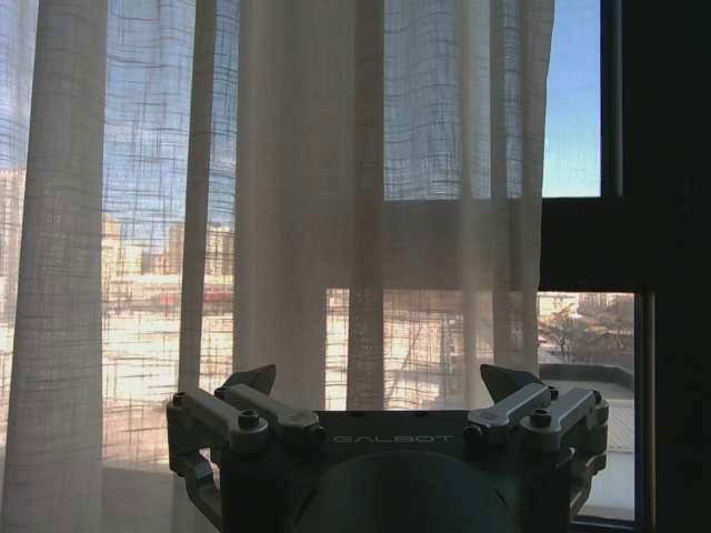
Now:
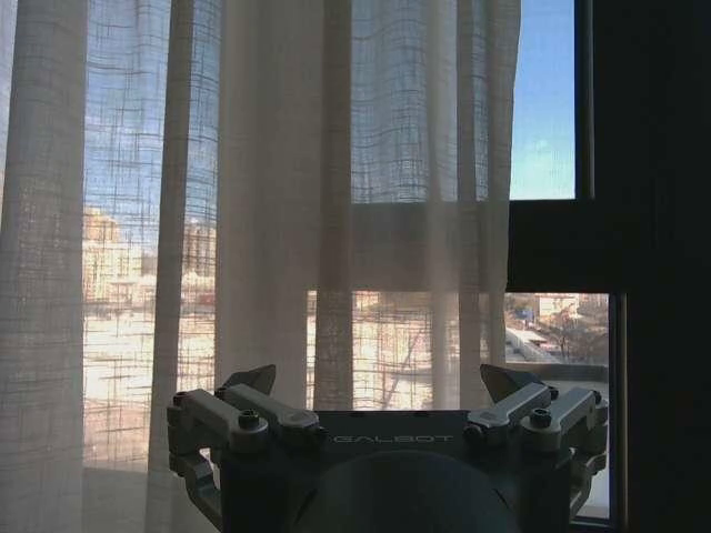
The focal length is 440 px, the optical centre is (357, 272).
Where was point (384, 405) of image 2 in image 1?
[417, 406]
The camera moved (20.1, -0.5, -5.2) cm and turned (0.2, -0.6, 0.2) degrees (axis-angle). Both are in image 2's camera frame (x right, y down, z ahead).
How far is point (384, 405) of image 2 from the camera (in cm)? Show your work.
Same point in image 1: (417, 406)
Lens distortion: small
Corrected for the turn = (417, 406) rotated by (-0.2, 0.6, -0.2) degrees = (422, 408)
Shift in x = 422 - 384 = 38 px
Pixels from centre = 422 - 357 = 65 px
Depth = (focal length * move right - pixels from centre * move ahead) / shift = (440 * 20.1 - 65 * (-5.2)) / 38 = (8844 - (-338)) / 38 = 9182 / 38 = 241.6 cm
